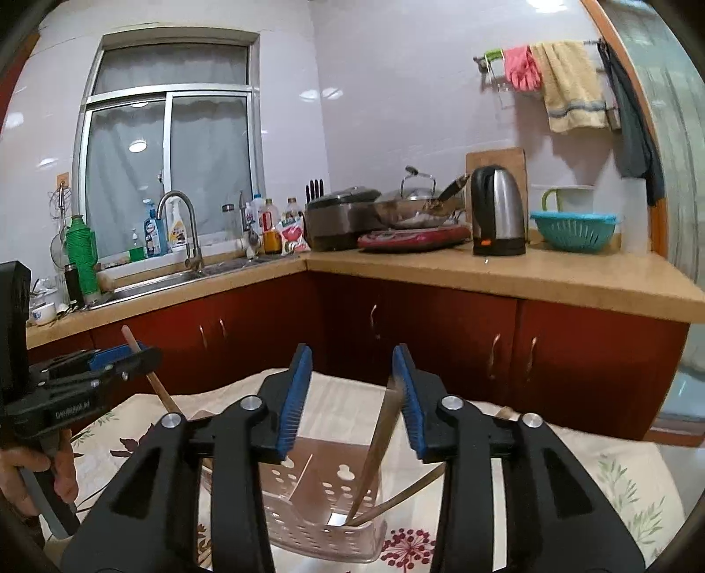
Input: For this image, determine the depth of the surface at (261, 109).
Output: Around 1.30 m.
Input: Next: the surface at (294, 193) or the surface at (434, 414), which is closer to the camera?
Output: Should be the surface at (434, 414).
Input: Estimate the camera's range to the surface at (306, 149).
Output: About 1.53 m.
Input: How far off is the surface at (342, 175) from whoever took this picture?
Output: The camera is 1.55 m from the surface at (342, 175).
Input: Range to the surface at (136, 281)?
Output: The camera is 0.97 m from the surface at (136, 281).
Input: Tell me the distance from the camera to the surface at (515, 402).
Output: The depth is 0.46 m.
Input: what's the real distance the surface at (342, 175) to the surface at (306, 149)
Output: It's about 0.29 m.
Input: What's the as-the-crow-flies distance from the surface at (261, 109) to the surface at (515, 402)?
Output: 1.77 m or so.
